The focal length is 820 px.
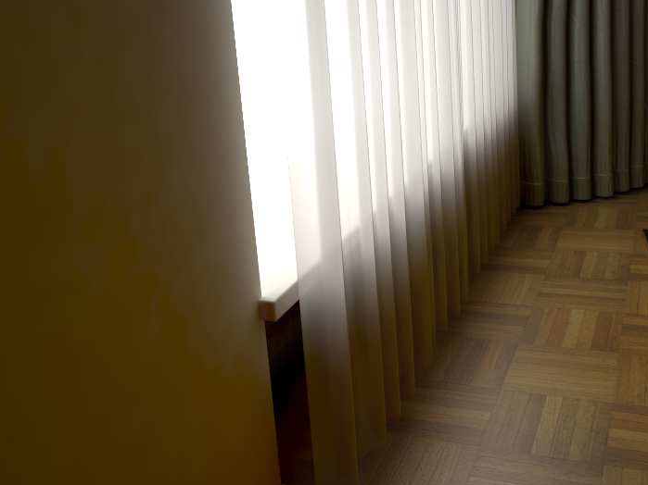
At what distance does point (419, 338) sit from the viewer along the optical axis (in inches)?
81.5

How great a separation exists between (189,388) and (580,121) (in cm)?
253

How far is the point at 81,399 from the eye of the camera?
1.03m

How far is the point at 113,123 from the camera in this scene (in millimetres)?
1044

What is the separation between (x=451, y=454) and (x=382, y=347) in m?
0.27

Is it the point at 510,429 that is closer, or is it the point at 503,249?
the point at 510,429

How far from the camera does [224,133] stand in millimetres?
1309

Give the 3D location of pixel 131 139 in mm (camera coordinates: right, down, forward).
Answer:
(-256, -137, 1081)

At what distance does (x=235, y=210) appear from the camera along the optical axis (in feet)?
4.46

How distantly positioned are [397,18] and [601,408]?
1.02 meters

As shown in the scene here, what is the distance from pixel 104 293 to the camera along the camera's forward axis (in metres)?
1.05

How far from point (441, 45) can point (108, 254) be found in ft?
4.42

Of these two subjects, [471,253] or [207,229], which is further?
[471,253]

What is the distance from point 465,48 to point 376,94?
903mm

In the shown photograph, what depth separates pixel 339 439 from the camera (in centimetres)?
159

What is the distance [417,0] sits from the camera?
1.95 meters

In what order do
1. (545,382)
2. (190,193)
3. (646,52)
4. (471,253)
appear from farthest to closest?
(646,52), (471,253), (545,382), (190,193)

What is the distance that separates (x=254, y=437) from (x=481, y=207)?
147 cm

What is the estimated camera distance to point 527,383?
2.07 meters

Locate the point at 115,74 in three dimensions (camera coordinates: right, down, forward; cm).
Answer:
(-27, -22, 104)

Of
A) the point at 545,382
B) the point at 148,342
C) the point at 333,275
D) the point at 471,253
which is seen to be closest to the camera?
the point at 148,342

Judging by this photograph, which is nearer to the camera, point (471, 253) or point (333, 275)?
point (333, 275)

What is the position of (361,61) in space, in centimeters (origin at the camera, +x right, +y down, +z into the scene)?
(7, -35, 154)
